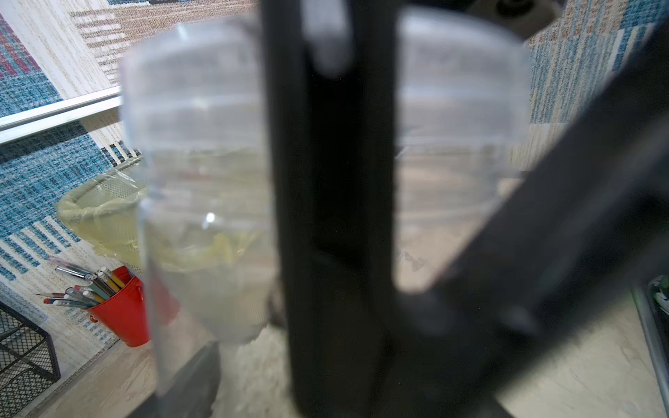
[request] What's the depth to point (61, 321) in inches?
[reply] Approximately 16.8 inches.
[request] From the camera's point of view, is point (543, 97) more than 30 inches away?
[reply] Nope.
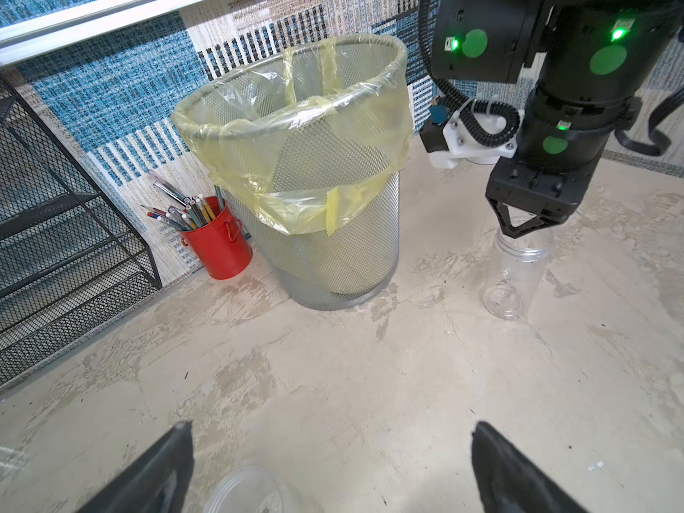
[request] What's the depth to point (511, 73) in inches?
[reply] Approximately 7.5 inches.
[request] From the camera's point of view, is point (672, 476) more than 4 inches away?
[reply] Yep.
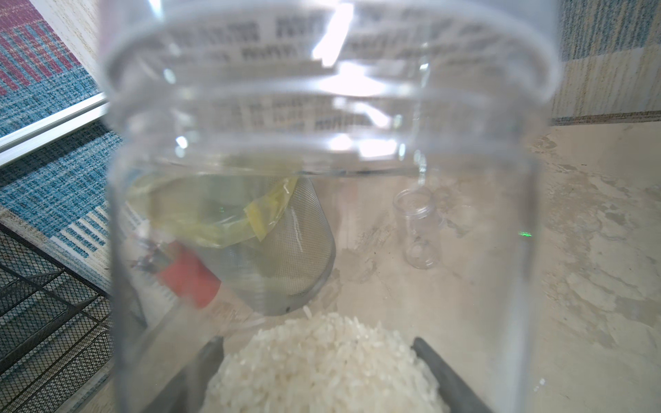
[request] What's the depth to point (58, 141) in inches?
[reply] Approximately 14.7 inches.
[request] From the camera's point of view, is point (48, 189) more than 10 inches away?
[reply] Yep.
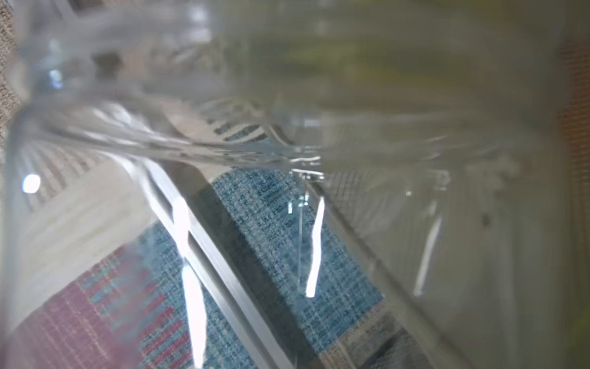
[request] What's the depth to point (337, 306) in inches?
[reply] Approximately 13.6 inches.
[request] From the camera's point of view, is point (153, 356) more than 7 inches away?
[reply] Yep.
